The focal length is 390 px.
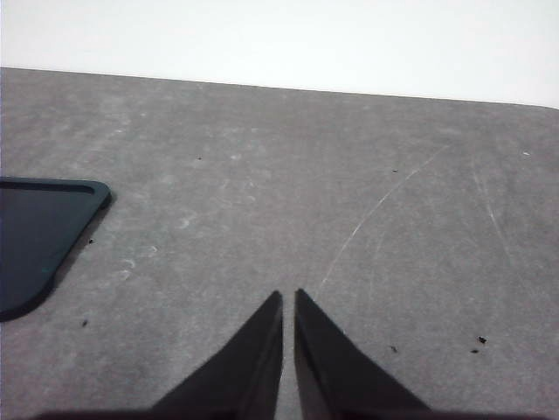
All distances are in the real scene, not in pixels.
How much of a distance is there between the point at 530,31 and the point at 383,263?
0.550 meters

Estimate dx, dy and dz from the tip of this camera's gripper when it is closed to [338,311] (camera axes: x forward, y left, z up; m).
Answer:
(0.152, -0.035, -0.042)

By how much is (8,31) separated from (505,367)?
81.8 cm

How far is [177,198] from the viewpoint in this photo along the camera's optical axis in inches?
14.91

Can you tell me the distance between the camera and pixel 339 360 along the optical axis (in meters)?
0.081

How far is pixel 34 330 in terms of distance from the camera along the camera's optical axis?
0.244 meters

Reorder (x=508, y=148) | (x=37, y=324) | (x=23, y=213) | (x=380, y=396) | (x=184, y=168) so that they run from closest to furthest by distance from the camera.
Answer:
(x=380, y=396), (x=37, y=324), (x=23, y=213), (x=184, y=168), (x=508, y=148)

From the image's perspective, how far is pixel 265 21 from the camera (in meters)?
0.637

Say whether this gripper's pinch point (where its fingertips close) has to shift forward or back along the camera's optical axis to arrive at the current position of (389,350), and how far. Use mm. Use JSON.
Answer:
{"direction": "forward", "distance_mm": 128}

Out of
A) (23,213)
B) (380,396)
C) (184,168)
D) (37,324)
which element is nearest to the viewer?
(380,396)

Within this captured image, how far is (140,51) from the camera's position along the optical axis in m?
0.663

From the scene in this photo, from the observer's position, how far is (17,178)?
0.372m

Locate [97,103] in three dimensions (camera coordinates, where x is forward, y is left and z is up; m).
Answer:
(0.564, 0.269, 0.150)

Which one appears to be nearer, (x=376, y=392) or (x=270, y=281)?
(x=376, y=392)

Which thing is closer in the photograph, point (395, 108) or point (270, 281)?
point (270, 281)

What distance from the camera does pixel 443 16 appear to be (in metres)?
0.626

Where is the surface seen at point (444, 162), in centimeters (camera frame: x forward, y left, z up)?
(49.1, -19.6, 5.8)

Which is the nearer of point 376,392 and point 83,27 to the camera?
point 376,392

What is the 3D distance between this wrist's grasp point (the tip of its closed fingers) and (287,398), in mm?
122

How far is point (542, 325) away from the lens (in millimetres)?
279

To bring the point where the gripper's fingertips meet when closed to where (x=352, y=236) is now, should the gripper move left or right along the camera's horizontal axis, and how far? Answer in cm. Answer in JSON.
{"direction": "right", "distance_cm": 5.8}

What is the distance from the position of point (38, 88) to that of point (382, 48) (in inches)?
21.32

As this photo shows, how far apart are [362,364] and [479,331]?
22.9 centimetres

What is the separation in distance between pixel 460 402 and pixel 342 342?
0.594 ft

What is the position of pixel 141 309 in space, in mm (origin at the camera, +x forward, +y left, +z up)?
(263, 97, -67)

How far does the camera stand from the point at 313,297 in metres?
0.285

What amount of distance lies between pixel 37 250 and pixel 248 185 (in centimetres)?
19.2
